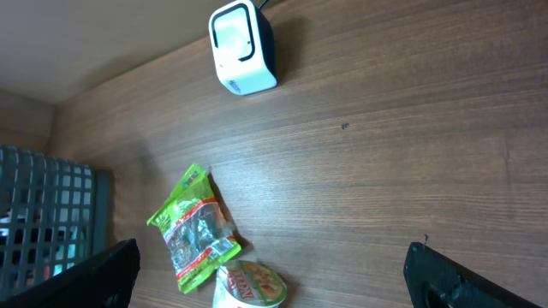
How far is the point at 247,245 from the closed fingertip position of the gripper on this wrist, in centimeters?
36.0

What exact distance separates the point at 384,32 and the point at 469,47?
0.106m

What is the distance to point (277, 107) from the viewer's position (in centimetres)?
45.3

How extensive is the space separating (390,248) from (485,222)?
0.103 meters

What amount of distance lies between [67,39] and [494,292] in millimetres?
764

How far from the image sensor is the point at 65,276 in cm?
6.6

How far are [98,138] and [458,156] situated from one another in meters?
0.783

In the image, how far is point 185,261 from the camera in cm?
44.8

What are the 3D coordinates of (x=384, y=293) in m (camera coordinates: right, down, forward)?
(0.135, 0.167, 0.327)

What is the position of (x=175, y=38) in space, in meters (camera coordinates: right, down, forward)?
(-0.205, -0.246, 0.588)

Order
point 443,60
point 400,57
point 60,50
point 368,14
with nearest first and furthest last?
point 443,60 → point 400,57 → point 368,14 → point 60,50

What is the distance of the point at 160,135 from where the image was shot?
0.592m

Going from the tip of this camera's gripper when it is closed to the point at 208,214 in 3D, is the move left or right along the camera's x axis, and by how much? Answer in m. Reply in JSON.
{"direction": "left", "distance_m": 0.100}

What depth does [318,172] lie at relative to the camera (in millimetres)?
398

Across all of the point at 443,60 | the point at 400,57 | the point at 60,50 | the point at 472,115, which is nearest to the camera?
the point at 472,115

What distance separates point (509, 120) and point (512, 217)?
4.09 inches

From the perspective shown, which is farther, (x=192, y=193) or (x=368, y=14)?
(x=192, y=193)

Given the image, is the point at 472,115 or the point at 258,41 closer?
the point at 472,115

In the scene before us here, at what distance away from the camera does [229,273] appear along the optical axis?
1.185 feet

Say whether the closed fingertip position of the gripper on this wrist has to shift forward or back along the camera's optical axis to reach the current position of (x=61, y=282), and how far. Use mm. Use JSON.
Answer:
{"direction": "back", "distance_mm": 31}

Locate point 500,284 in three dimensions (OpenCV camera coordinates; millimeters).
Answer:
(231, 133, 278)

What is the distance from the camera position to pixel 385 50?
1.246 feet

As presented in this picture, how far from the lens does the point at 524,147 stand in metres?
0.287

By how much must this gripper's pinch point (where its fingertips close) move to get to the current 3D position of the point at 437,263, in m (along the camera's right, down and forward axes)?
(0.047, -0.004, -0.018)

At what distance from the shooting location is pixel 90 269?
71 millimetres

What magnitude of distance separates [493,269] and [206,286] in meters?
0.394

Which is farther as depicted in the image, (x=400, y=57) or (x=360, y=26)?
(x=360, y=26)
